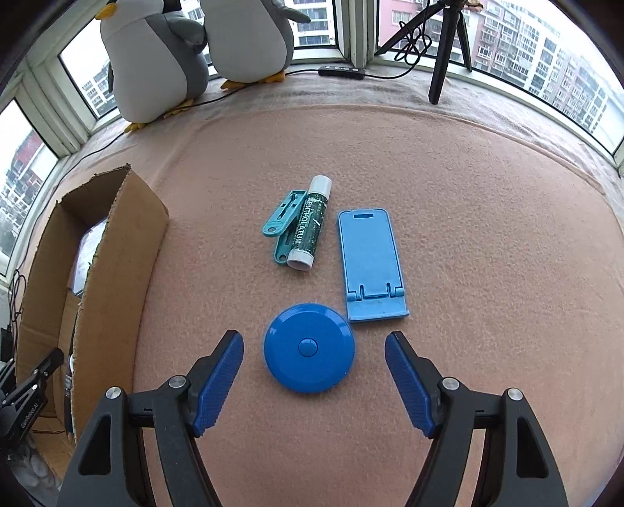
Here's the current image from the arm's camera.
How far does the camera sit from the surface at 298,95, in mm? Approximately 249 mm.
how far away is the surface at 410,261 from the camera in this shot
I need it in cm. Approximately 15 cm.
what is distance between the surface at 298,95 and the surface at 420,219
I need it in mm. Approximately 226 mm.
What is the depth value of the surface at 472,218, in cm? Approximately 16 cm.
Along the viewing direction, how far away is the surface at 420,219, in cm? Approximately 16 cm.
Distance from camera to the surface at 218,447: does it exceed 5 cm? Yes.
